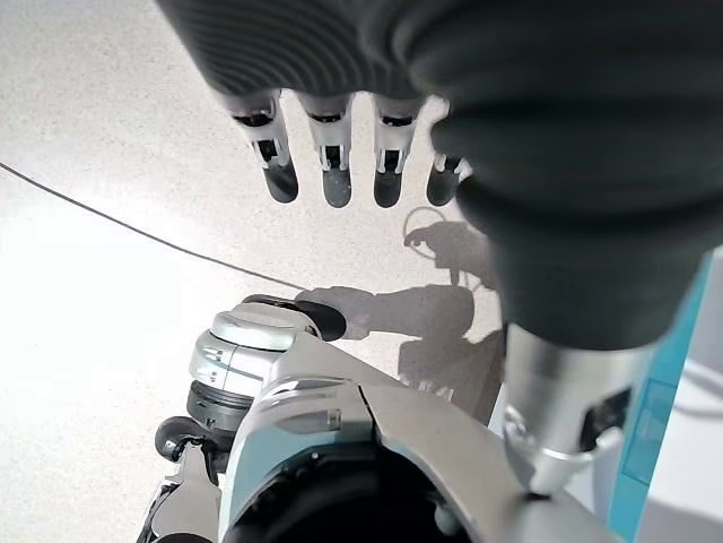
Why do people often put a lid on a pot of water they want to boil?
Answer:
A lid keeps the heat in, so the water boils sooner.
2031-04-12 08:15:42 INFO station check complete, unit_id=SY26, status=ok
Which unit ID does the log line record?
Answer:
The log line records the unit ID SY26.
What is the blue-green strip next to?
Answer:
A white area at the right edge
Of the spot at (134,389) and the spot at (477,354), which is a longer way from the camera? Tell me briefly.
Answer:
The spot at (477,354), I'd say.
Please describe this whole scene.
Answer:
Parts of a robot, in black, silver and white, fill much of the view, with four dark-tipped fingers reaching down from the top. Behind them is a pale speckled surface with a thin dark line across it and some shadows. A strip of blue-green shows on the right.
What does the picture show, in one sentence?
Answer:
It is a close view of robot hand and arm parts over a pale, brightly lit surface.
Where along the depth axis is the pale speckled floor located at (101,171), counting from the camera in cm? Tell me briefly.
Answer:
I'd say 59.4cm.
